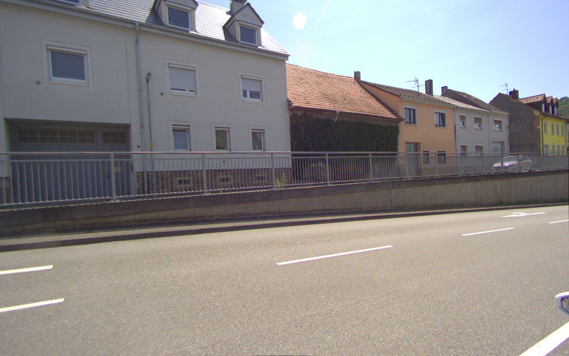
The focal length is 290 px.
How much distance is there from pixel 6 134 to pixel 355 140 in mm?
19097

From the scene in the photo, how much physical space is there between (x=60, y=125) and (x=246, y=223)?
1068 cm

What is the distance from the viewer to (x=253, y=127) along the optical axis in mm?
16919

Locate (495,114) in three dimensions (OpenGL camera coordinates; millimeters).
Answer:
(25145, 7584, -35068)

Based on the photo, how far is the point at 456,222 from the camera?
10216 millimetres

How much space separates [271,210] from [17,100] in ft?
35.1

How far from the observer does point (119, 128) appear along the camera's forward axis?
1451cm

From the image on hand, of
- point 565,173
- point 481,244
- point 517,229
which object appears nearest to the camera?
point 481,244

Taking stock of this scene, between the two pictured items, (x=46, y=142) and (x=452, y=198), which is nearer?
(x=46, y=142)

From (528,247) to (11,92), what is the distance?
57.0 feet

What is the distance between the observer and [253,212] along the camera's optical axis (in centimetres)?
999

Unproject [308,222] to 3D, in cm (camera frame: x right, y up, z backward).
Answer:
(74, -136, -982)

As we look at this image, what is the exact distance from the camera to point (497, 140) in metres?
35.8

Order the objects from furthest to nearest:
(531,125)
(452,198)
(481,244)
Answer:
(531,125) → (452,198) → (481,244)

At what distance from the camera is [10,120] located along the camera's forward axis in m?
11.8

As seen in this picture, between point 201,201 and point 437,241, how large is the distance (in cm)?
662

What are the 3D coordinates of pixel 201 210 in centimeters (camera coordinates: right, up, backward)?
(-265, -91, -911)

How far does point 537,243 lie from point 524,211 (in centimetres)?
942

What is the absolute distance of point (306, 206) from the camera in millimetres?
11148

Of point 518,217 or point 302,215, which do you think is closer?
point 302,215

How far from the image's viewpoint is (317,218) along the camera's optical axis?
10077 millimetres

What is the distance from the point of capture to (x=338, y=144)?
2019cm

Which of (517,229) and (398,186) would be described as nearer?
(517,229)
